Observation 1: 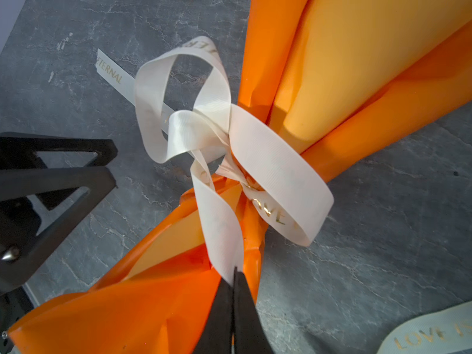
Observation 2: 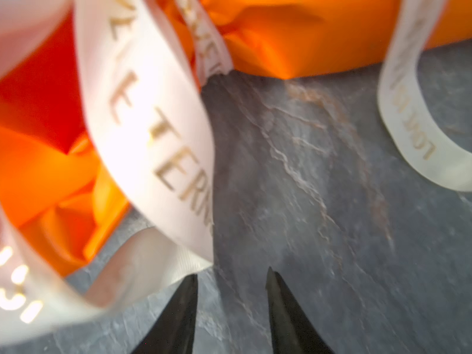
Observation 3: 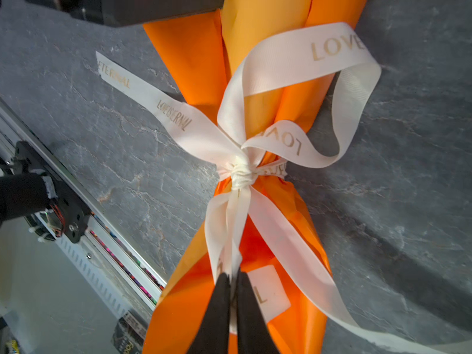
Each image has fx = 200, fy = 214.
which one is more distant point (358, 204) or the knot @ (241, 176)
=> point (358, 204)
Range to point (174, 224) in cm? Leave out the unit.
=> 24.5
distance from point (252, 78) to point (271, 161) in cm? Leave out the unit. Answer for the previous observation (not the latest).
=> 4.5
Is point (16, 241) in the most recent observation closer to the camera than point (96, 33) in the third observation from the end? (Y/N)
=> N
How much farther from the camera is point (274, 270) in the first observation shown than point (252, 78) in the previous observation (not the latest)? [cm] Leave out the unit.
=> 7.2
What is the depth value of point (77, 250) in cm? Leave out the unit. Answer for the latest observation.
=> 33.6
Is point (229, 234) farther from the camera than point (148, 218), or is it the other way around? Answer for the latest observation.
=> point (148, 218)
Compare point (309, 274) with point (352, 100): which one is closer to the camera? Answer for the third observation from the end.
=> point (352, 100)
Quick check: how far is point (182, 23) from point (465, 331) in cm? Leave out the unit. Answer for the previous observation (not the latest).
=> 21.6
